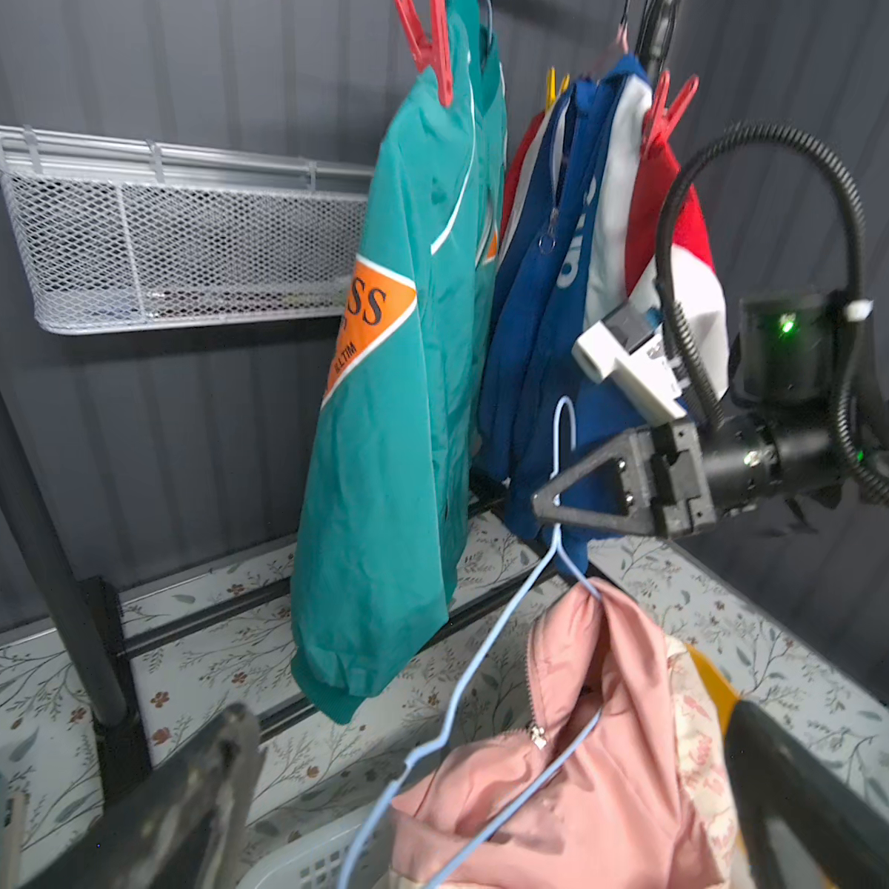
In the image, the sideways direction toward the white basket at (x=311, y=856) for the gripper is left.
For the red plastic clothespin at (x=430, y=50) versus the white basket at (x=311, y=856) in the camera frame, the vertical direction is up.
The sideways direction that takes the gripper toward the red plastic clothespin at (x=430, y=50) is left.
